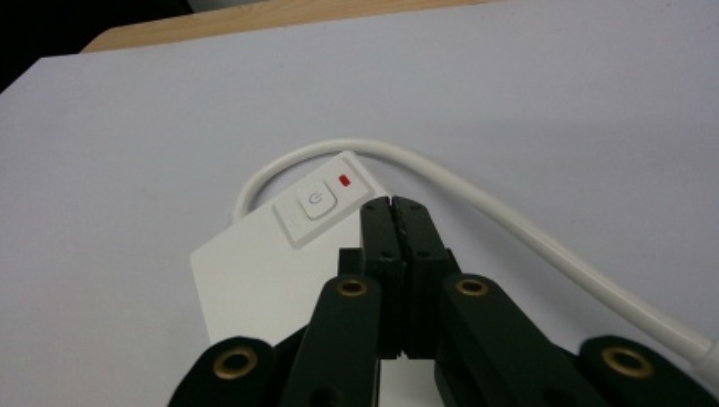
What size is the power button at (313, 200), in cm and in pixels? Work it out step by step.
Real size ~ 1.3 cm
Endpoints: (302, 207), (330, 190)
Apparent size = sqrt((330 - 302)**2 + (207 - 190)**2) = 33 px
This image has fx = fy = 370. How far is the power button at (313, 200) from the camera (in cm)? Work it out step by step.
Depth = focal length * real size / apparent size = 370 * 1.3 / 33 = 14.6 cm
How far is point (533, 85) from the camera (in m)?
0.184
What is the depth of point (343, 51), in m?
0.258
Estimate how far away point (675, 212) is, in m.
0.129
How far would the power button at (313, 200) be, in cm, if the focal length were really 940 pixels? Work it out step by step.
Depth = focal length * real size / apparent size = 940 * 1.3 / 33 = 37.0 cm
